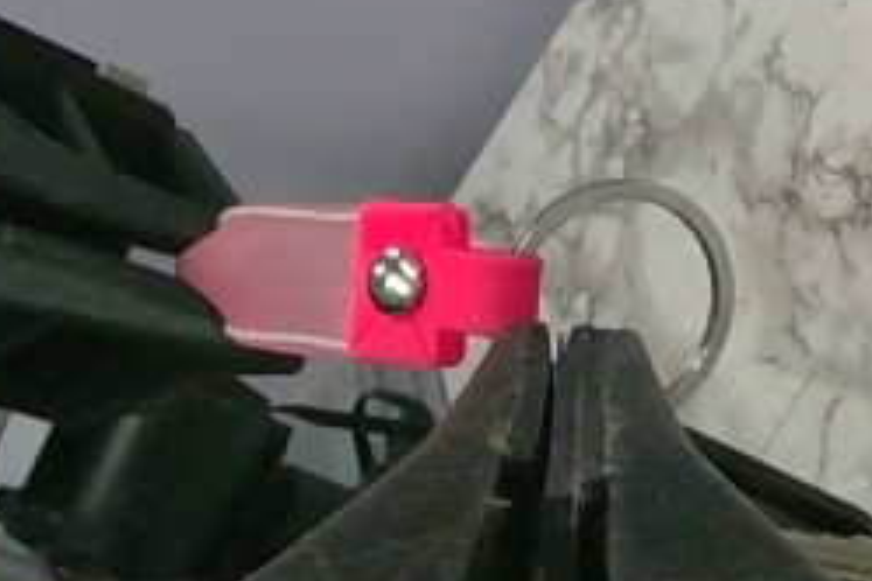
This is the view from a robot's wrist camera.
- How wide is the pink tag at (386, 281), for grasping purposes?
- 1.9 cm
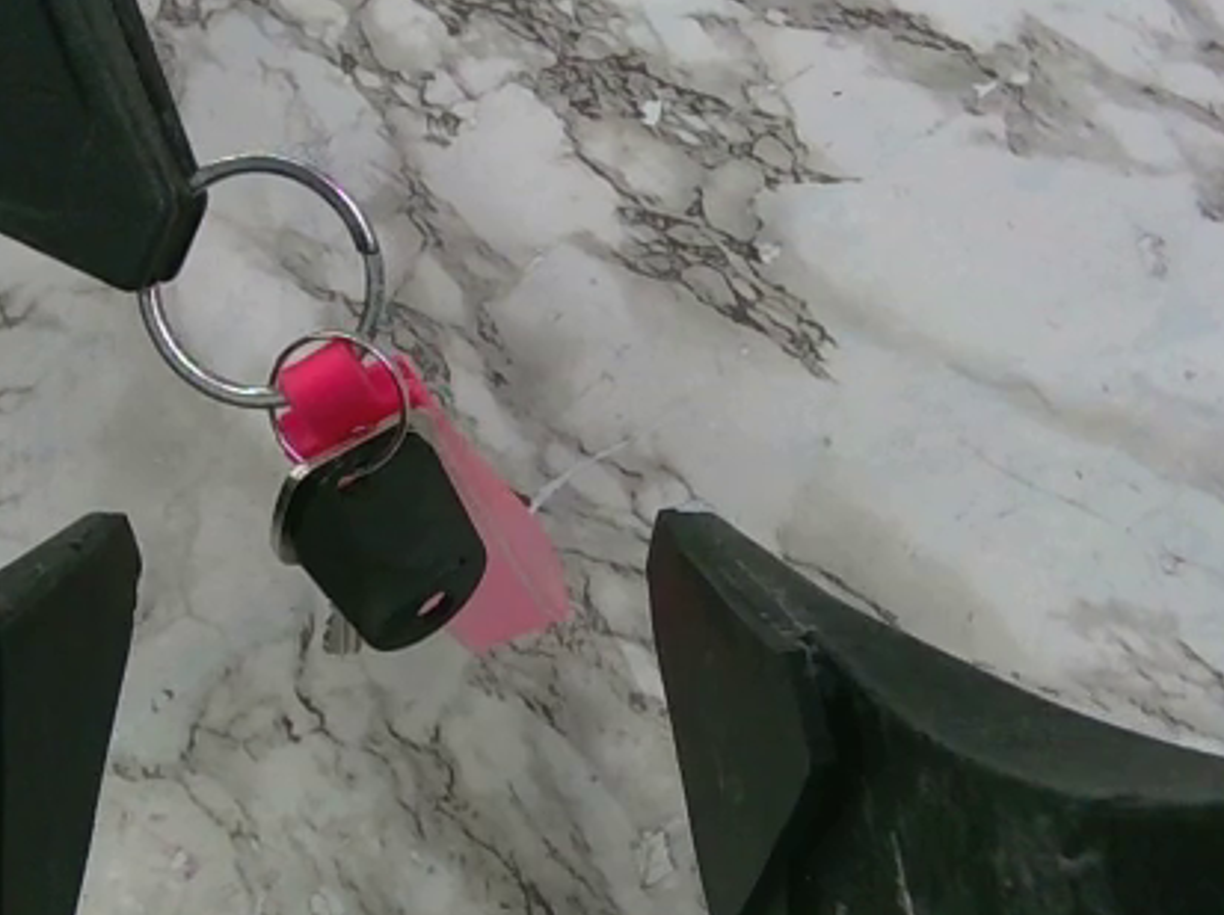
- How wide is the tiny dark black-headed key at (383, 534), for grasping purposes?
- 2.1 cm
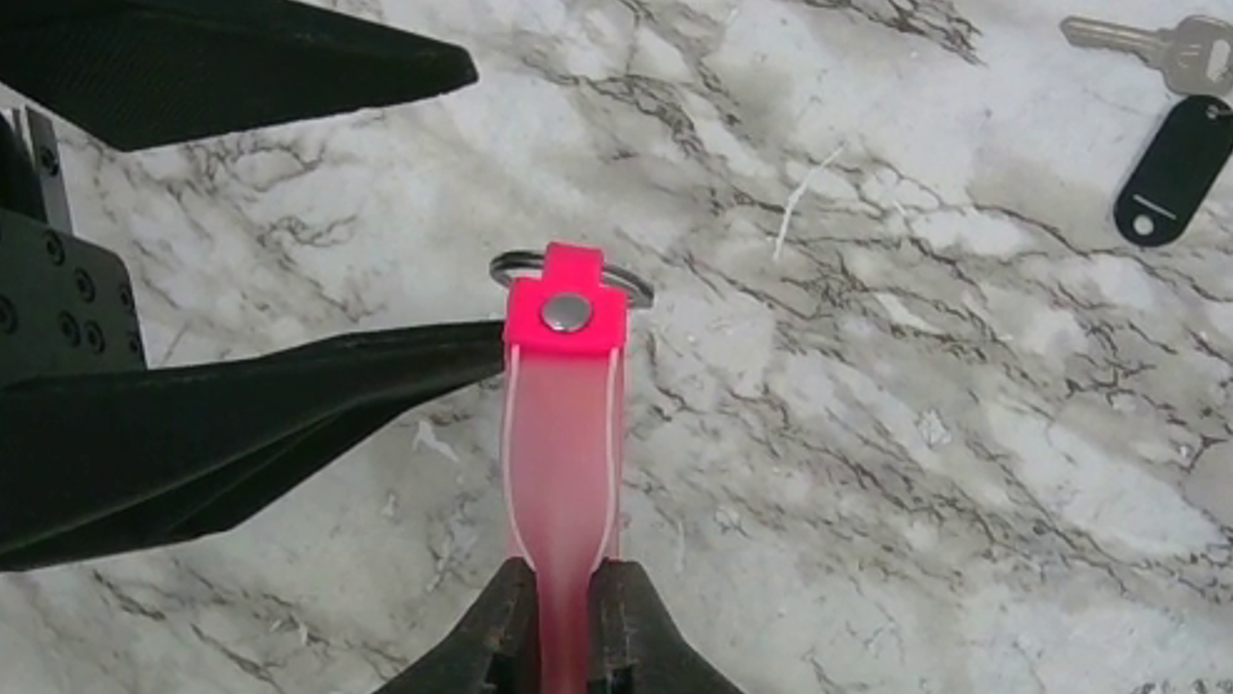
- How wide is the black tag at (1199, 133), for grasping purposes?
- 2.1 cm
